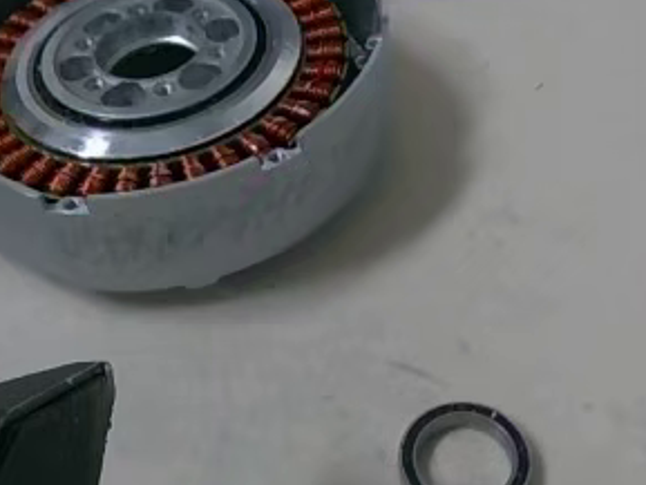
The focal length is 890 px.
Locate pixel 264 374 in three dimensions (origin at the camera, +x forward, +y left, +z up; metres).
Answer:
(0.150, 0.010, -0.023)

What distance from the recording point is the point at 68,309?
163 mm

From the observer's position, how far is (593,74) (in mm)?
191

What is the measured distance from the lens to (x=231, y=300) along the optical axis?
0.161 m

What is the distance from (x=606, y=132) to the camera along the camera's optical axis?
0.590 ft

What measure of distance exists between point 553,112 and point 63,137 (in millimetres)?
98

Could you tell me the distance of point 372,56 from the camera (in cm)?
15.8

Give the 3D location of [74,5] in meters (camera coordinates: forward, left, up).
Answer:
(0.184, 0.051, 0.049)

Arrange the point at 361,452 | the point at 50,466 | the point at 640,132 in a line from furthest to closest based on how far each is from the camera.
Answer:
1. the point at 640,132
2. the point at 361,452
3. the point at 50,466

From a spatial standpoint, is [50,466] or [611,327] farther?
[611,327]

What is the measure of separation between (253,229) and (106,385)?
0.194 ft

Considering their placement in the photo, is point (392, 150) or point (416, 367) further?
point (392, 150)

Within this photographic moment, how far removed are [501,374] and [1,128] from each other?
0.332 ft

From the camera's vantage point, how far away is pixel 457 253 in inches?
6.43

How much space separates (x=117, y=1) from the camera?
183mm

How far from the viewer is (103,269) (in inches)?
6.04

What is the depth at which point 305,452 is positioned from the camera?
0.459 ft

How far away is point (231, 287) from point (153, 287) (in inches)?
0.59

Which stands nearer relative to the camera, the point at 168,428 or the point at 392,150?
the point at 168,428

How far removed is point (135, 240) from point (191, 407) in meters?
0.030

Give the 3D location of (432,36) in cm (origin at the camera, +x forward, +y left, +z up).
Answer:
(20.4, -2.5, 4.7)

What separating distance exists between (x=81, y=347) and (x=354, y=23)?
8.3cm

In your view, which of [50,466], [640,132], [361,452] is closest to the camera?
[50,466]
